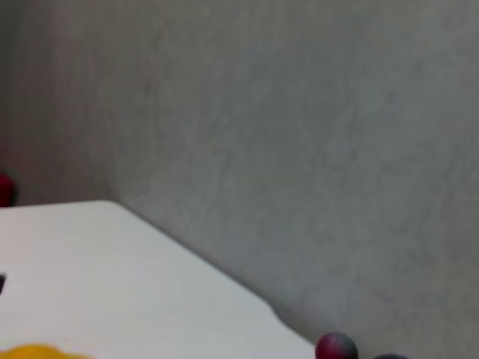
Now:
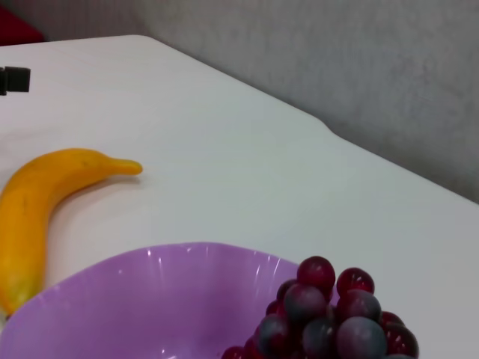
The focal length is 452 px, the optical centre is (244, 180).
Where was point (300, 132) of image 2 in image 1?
[249, 315]
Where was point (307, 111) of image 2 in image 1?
[257, 290]
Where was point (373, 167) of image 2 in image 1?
out of view
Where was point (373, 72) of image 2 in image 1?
[315, 266]
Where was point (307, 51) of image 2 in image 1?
[258, 238]
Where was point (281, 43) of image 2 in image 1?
[236, 228]
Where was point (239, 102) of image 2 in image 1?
[194, 279]
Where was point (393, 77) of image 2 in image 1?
[331, 273]
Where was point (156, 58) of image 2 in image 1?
[121, 227]
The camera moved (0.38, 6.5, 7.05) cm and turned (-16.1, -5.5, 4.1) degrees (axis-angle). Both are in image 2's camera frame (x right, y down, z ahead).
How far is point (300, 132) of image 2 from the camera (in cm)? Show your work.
In image 1: (249, 315)
Lens distortion: small
Without the rotation = (249, 315) rotated by (16.1, 5.5, -4.1) degrees = (297, 182)
Parallax in y = 182 - 132 = 50 px
Pixels from centre = 182 - 180 = 2 px
Depth = (focal length * move down - pixels from centre * move ahead) / parallax = (452 * 6.5 - 2 * 7.05) / 50 = (2938 - 14.1) / 50 = 2923.9 / 50 = 58.5 cm
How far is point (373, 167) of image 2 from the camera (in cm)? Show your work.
In image 1: out of view, so can't triangulate
Depth: about 53.3 cm
